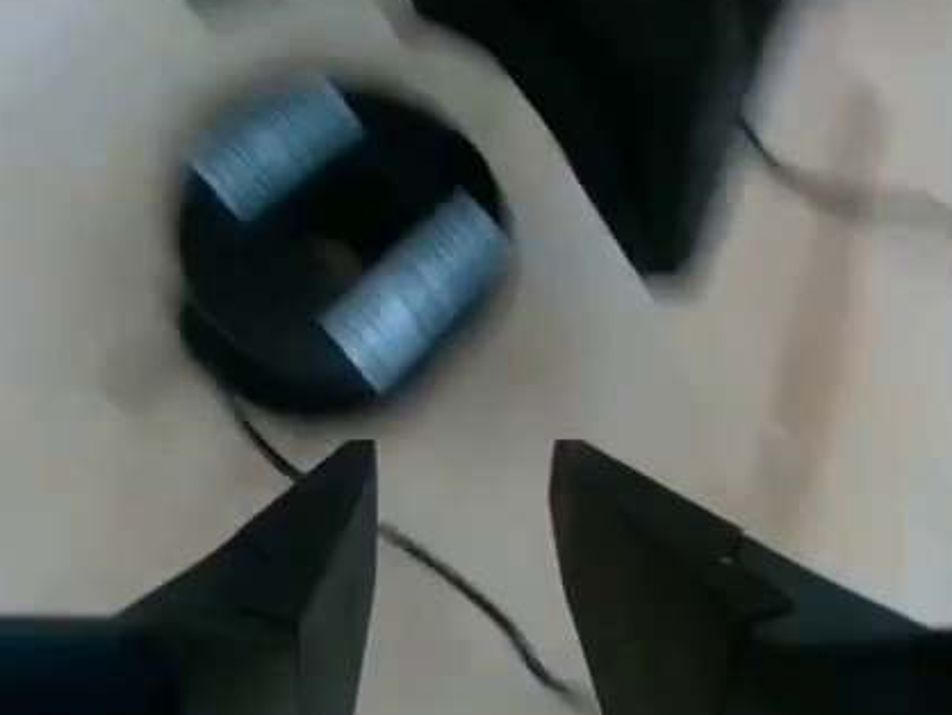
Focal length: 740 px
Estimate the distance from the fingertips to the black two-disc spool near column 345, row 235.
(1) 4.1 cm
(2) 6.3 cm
(2) 6.3 cm

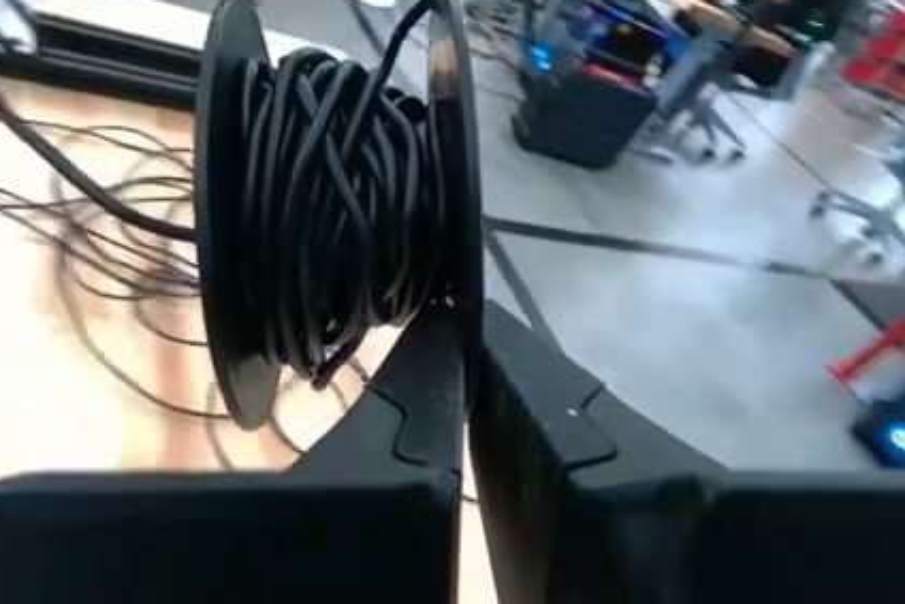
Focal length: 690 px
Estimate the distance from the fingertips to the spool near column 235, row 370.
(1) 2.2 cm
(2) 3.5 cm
(2) 3.5 cm

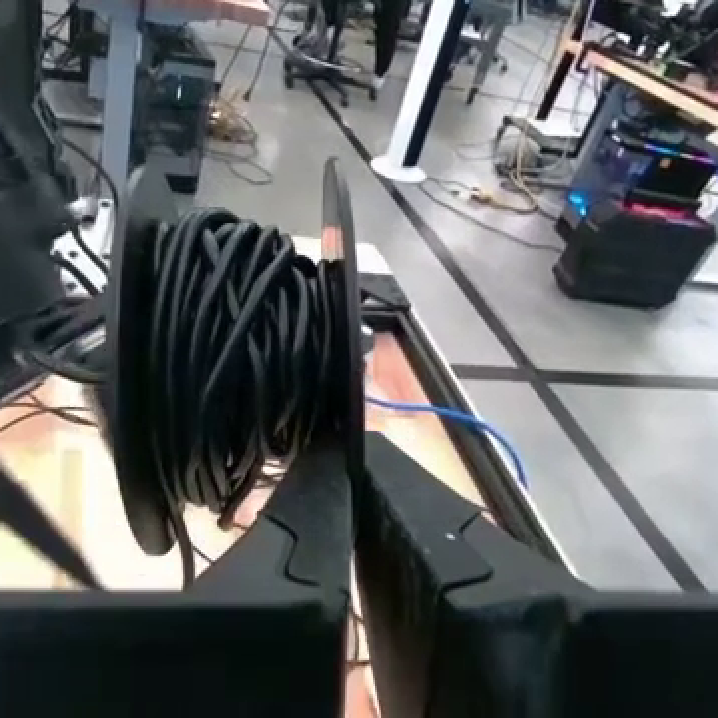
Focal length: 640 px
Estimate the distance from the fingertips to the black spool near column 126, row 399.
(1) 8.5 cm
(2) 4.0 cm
(2) 4.0 cm

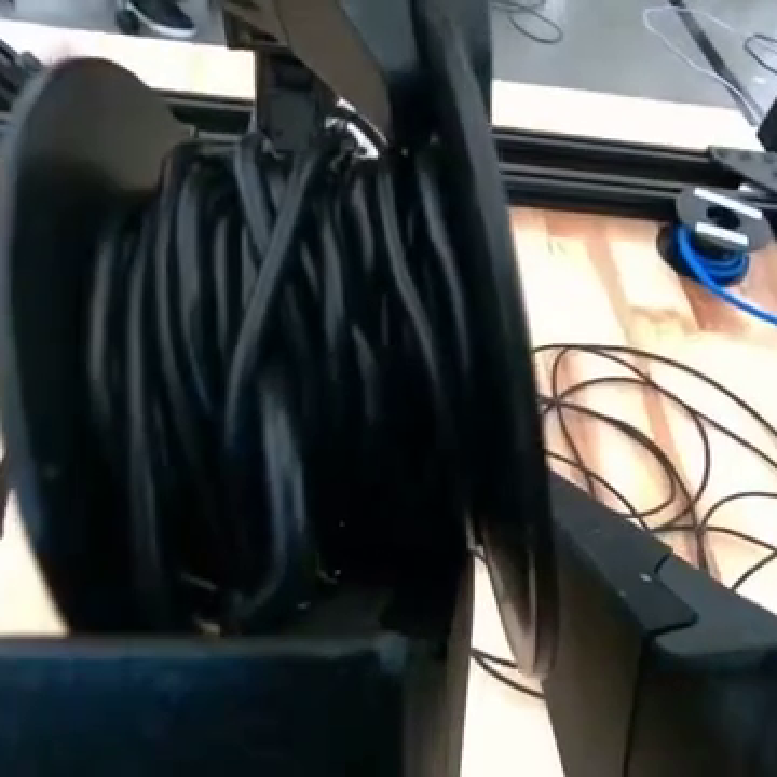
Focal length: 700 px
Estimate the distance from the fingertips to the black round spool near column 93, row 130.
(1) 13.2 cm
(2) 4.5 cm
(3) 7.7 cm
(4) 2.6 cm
(3) 7.7 cm

